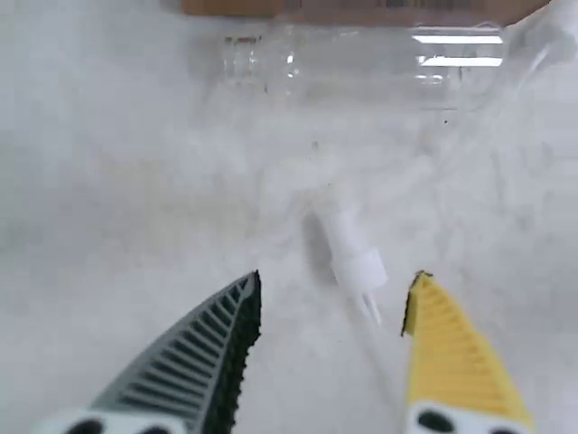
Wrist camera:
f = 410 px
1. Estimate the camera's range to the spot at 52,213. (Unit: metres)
0.181 m
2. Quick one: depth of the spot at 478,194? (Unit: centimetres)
21.2 cm
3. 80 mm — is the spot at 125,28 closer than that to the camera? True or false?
false
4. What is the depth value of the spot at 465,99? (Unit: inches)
8.4 in
